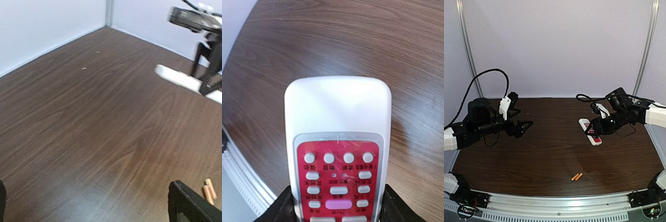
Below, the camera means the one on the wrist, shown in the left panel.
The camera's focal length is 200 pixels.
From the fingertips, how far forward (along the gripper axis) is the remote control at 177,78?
18.7 cm
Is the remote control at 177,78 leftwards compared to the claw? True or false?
False
